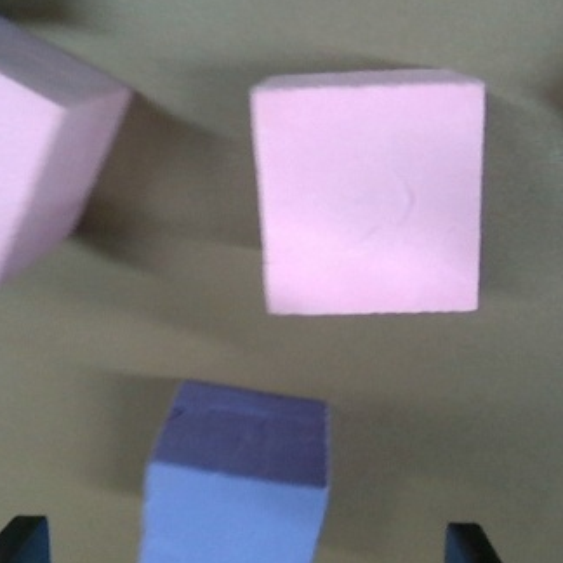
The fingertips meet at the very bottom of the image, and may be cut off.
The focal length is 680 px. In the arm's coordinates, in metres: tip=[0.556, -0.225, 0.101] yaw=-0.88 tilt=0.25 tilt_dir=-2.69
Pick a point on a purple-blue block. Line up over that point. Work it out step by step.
Purple-blue block: at (237, 473)
Where the gripper would land: (280, 368)
Error right in the picture ≈ -0.010 m
Error up in the picture ≈ -0.012 m
Picture right, in the arm's axes = (cos(yaw), sin(yaw)) = (cos(-0.88), sin(-0.88)) = (0.637, -0.771)
Picture up, in the arm's axes = (-sin(yaw), cos(yaw)) = (0.771, 0.637)
Move = error right * picture right + error up * picture up = -0.010 * (0.637, -0.771) + (-0.012) * (0.771, 0.637) = (-0.016, 0.000) m
New position = tip + move = (0.556, -0.225) + (-0.016, 0.000) = (0.540, -0.225) m
Distance to move = sqrt((-0.016)^2 + 0.000^2) = 0.016 m
Lined up before the move (within 0.02 m)? 0.016 < 0.02, so yes
